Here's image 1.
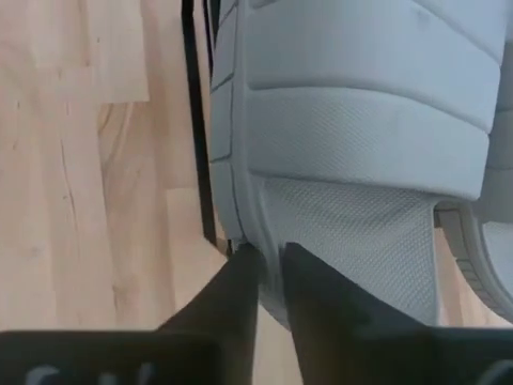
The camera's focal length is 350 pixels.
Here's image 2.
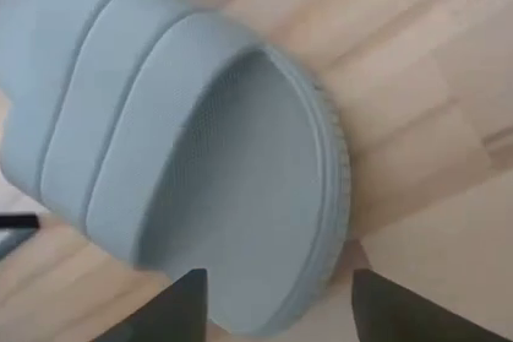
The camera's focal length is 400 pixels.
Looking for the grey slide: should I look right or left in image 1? Right.
